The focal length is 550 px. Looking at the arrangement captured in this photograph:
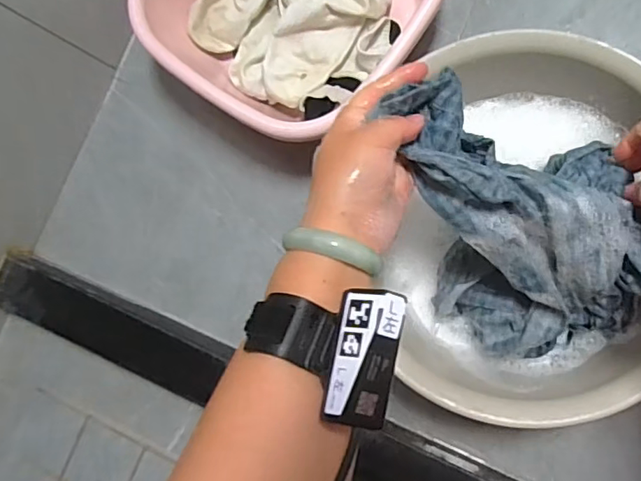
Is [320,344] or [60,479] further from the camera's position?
[60,479]

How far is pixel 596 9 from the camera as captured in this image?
0.569 m

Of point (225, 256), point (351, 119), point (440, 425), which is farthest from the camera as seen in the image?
point (225, 256)

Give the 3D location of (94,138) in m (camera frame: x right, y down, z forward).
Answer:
(-0.275, -0.130, 0.729)

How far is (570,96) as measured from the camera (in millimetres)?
508

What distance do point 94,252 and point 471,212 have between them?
0.491m

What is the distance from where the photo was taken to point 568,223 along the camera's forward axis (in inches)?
15.70

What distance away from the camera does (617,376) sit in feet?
1.458

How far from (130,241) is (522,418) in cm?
49.5

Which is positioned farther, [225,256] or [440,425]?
[225,256]

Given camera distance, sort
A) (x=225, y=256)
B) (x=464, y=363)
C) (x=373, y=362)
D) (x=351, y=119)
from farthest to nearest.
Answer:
(x=225, y=256), (x=464, y=363), (x=351, y=119), (x=373, y=362)

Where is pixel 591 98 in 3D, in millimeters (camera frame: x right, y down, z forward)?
(268, -140, 495)

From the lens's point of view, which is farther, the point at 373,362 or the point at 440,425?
the point at 440,425

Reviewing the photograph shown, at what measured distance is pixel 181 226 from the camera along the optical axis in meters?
0.694

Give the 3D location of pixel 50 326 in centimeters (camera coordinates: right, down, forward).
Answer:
(-29.8, 9.4, 68.6)

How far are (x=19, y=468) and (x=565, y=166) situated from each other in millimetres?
691

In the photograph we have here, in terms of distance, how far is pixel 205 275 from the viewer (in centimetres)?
68.2

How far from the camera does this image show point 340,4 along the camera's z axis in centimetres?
57.8

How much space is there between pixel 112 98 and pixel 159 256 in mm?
213

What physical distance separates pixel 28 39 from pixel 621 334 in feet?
2.227

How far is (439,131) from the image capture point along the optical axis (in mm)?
378

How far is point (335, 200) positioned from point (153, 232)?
417 millimetres

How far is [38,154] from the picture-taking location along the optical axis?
2.257 feet
